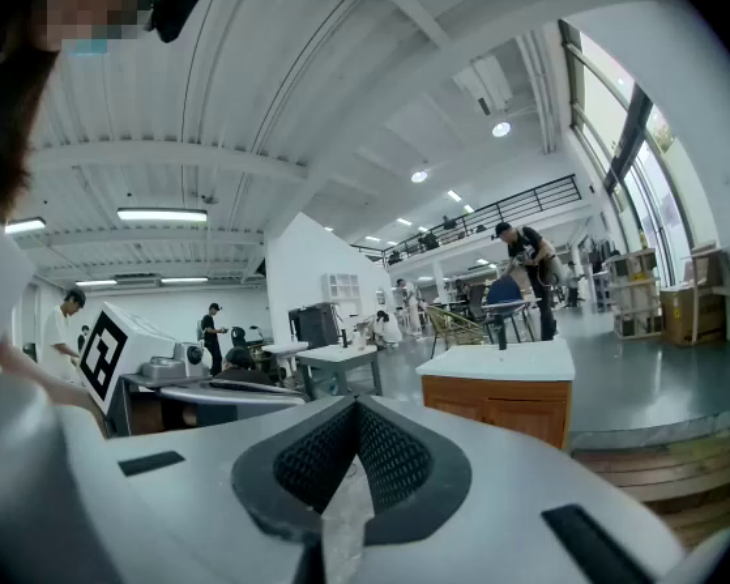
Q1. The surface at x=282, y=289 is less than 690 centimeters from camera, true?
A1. yes

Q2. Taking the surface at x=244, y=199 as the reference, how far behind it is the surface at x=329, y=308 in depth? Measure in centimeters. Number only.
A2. 82

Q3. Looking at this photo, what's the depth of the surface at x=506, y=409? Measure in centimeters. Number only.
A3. 55

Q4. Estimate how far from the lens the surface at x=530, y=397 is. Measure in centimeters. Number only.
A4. 49

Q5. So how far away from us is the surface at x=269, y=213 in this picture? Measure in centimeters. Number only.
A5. 290

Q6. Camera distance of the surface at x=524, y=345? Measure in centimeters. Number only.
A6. 80

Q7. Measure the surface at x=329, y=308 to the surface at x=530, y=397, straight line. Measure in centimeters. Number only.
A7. 293

